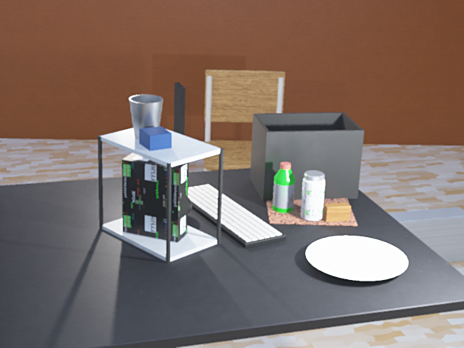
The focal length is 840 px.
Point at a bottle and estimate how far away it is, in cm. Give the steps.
Location: (283, 189)
Endpoints: (282, 212), (285, 162)
Size in the image = √((285 - 282)² + (212 - 162)²) = 50 px
True size ≈ 15.1 cm
Distance = focal length · true size / size in the image = 840 · 15.1 / 50 = 253.7 cm
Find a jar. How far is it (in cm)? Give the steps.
Location: (312, 196)
Endpoints: (311, 221), (314, 170)
Size in the image = √((314 - 311)² + (221 - 170)²) = 51 px
True size ≈ 14.6 cm
Distance = focal length · true size / size in the image = 840 · 14.6 / 51 = 240.5 cm
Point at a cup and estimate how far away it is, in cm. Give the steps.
Location: (145, 112)
Endpoints: (132, 117), (160, 113)
Size in the image = √((160 - 132)² + (117 - 113)²) = 28 px
True size ≈ 7.3 cm
Distance = focal length · true size / size in the image = 840 · 7.3 / 28 = 219.0 cm
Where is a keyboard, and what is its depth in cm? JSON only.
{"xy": [233, 217], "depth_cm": 238.8}
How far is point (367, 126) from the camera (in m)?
6.085
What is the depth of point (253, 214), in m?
2.413
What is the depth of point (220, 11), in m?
5.733
